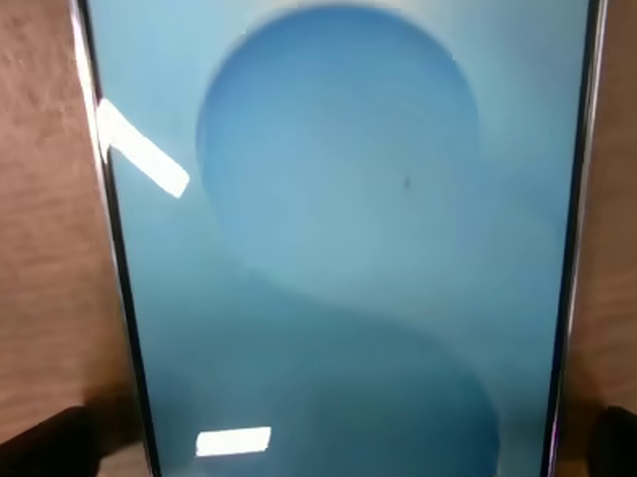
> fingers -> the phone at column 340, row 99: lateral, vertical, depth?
left by 0.1 centimetres / up by 5.8 centimetres / forward by 0.9 centimetres
